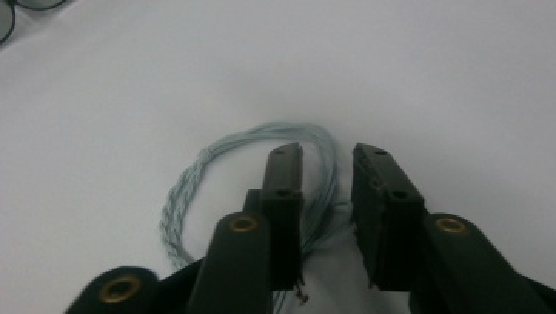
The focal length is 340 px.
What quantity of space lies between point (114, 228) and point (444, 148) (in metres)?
0.119

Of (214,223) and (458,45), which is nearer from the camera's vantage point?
(214,223)

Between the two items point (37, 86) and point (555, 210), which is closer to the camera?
point (555, 210)

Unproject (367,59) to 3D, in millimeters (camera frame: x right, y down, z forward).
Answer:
(38, -42, 141)

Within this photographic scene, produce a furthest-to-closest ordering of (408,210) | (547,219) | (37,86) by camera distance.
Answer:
(37,86) → (547,219) → (408,210)

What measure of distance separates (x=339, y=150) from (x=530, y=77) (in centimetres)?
9.0

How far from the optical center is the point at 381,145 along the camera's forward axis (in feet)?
0.403

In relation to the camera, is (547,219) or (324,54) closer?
(547,219)

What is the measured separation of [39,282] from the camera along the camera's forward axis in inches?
4.13

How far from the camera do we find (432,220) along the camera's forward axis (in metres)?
0.066

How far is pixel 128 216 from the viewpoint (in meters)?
0.113

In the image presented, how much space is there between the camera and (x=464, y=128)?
125mm

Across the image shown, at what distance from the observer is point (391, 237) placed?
70 millimetres

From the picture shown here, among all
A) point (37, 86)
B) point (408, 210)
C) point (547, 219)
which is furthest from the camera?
point (37, 86)

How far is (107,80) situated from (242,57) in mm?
56

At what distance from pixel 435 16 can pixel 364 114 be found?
6.7 centimetres

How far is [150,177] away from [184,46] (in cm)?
6.1

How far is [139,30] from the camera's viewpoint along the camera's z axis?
0.151 m

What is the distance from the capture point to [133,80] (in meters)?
0.138

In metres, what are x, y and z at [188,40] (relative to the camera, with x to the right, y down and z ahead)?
(-0.039, -0.051, 0.147)

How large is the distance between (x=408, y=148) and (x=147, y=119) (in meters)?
0.099

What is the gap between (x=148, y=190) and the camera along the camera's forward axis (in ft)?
0.385

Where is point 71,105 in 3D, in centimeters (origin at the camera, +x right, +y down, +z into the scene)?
(-8.0, -2.0, 13.4)
